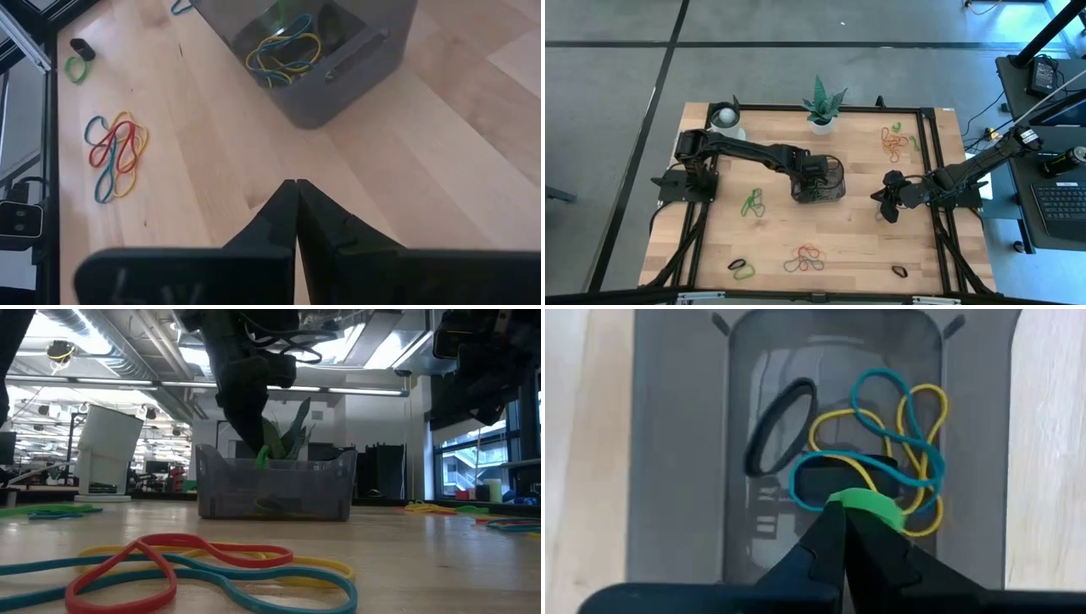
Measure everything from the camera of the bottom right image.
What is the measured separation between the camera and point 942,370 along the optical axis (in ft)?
0.604

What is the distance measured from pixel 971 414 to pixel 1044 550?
0.275 feet

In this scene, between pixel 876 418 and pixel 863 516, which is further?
pixel 876 418

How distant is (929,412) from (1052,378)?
7.0cm

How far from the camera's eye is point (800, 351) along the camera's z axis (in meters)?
0.185

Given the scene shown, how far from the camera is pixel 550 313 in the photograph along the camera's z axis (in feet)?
0.622

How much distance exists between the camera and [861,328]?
0.184 meters

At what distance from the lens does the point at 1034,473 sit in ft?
0.608

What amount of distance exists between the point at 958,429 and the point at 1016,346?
56 mm

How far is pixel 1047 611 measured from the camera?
1.38 inches

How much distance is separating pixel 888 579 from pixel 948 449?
13.9cm

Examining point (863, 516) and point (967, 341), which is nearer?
point (863, 516)

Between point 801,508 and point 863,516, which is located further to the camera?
point 801,508

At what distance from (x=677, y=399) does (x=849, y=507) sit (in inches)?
5.34

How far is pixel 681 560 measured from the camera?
7.42 inches

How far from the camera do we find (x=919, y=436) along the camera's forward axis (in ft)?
0.585

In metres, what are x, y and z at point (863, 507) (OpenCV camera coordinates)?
(0.014, 0.014, 0.101)

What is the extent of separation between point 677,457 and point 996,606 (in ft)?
0.602

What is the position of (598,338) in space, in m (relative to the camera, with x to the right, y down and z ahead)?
(-0.129, -0.072, 0.189)

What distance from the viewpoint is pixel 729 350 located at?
18.6 centimetres

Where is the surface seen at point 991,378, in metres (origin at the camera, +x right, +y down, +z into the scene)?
(0.096, -0.046, 0.185)
